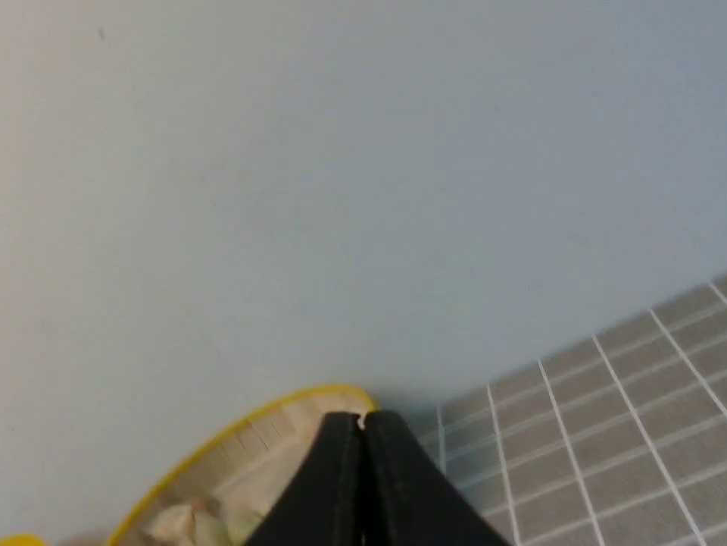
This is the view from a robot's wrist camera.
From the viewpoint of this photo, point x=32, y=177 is 56.4 centimetres away.
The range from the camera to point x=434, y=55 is 51.3 centimetres.
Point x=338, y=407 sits 59.8 centimetres from the camera.
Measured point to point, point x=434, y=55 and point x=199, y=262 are 25.5 centimetres apart.
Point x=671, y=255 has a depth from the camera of 55.8 centimetres.
